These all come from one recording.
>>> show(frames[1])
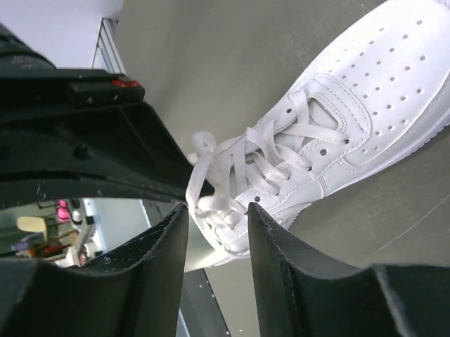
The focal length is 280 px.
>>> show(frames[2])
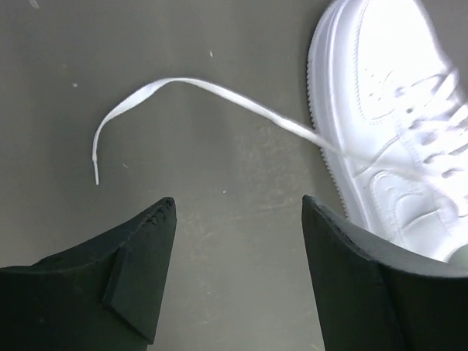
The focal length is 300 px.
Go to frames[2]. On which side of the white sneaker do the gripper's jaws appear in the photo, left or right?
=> Left.
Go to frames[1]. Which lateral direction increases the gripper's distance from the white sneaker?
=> Left.
